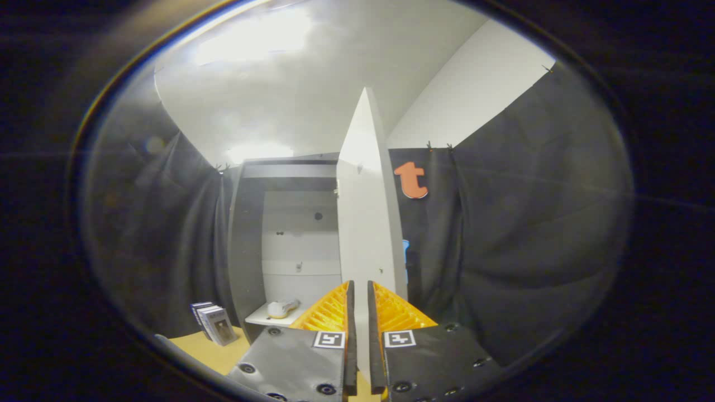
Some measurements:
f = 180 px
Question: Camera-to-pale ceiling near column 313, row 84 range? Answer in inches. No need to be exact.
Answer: 54 inches.

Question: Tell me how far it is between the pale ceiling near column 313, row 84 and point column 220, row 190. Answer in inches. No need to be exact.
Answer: 56 inches.

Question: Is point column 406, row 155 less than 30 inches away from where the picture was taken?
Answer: No.

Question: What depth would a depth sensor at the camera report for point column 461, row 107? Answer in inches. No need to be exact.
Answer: 40 inches.

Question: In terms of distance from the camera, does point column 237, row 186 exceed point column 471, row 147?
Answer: No.

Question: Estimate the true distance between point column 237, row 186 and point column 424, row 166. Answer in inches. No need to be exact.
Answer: 40 inches.

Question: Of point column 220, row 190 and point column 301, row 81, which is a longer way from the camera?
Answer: Point column 301, row 81.

